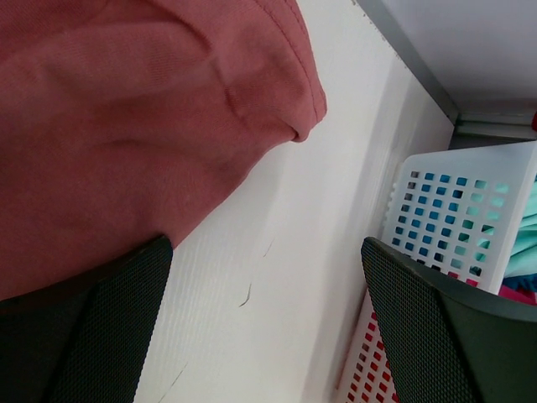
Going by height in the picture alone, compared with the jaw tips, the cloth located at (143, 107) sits higher.
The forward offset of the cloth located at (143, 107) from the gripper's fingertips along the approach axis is 1.8 centimeters.
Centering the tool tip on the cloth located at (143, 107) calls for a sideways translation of 4.2 centimeters to the left.
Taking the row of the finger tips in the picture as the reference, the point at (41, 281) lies below it.
